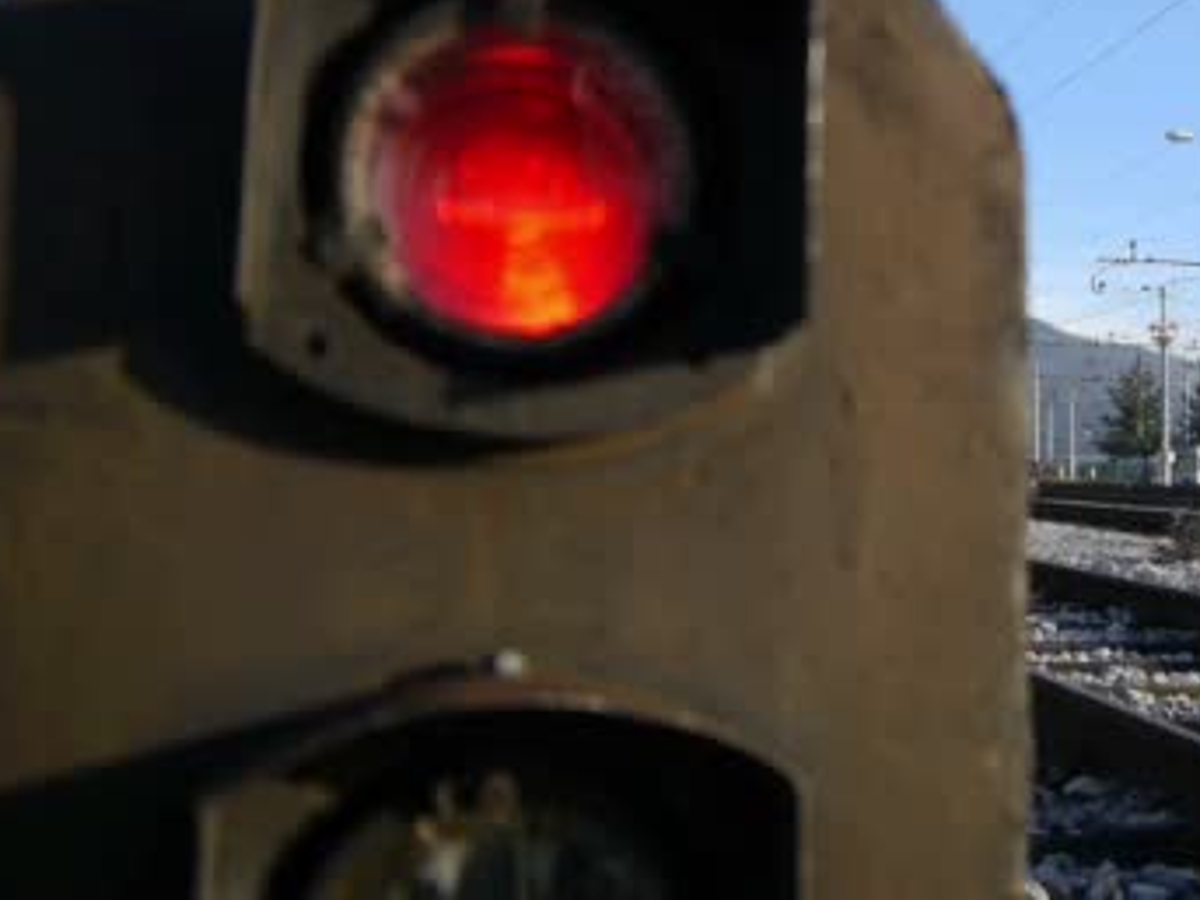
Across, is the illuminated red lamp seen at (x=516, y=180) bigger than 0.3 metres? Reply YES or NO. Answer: NO
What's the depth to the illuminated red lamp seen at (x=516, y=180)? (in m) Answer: 0.996
